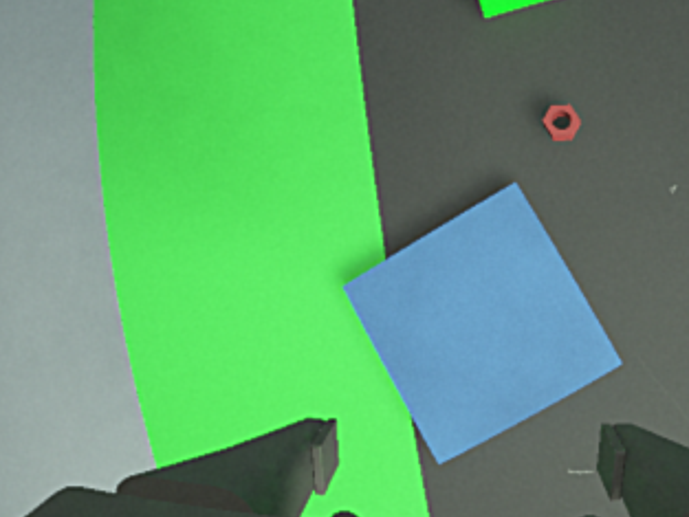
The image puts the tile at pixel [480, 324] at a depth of 22 cm.
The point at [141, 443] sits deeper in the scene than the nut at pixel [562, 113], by 102 cm.
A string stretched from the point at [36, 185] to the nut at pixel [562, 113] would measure 154 cm.
